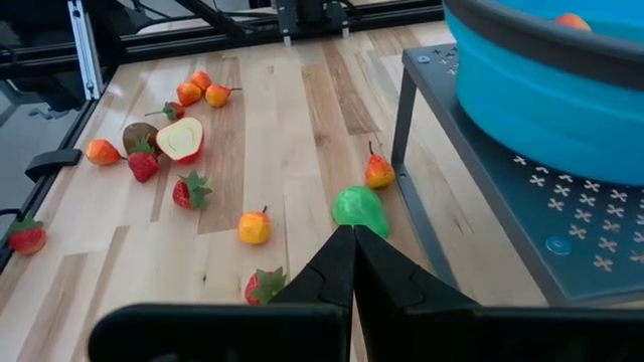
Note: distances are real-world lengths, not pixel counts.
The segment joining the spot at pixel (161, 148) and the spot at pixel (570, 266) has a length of 15.6 in.
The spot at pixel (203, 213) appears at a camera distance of 13.6 in.
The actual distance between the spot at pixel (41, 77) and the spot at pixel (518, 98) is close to 29.6 in.
